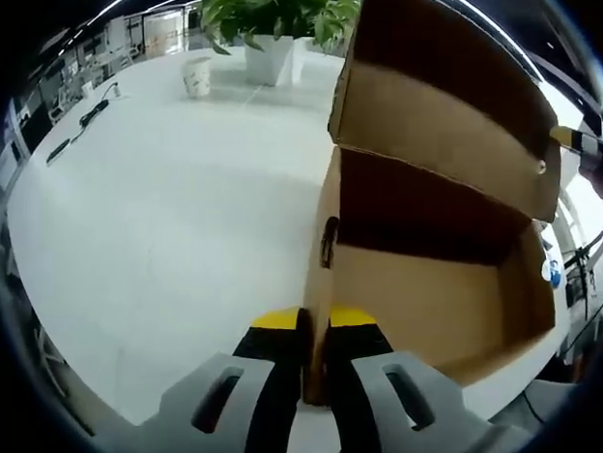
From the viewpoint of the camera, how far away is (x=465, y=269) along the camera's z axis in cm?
18.5

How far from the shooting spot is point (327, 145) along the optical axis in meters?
0.278

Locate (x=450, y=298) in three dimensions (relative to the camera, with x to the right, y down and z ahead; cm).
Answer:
(15.7, 7.9, 16.5)

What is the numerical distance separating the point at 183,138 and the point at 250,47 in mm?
258

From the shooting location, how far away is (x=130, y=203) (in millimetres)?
186

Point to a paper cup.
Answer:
(196, 76)

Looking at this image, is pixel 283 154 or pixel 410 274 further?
pixel 283 154

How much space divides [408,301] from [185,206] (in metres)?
0.244

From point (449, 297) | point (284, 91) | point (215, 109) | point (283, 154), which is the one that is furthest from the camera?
point (284, 91)

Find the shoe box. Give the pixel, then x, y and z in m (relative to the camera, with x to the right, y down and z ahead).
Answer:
[415,283], at (0.110, 0.056, 0.172)

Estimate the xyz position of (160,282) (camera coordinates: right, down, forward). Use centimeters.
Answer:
(-12.9, 5.2, 15.1)

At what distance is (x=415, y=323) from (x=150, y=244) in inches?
10.51

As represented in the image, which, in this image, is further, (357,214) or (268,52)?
(268,52)

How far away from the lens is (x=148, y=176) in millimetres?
210

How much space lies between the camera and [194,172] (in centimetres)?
22.2

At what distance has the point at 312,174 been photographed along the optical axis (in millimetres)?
242

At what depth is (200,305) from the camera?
148 mm

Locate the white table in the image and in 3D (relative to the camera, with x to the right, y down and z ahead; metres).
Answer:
(163, 215), at (-0.150, -0.010, 0.186)

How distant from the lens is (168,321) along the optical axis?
134 millimetres

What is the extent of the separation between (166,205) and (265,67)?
1.185 ft
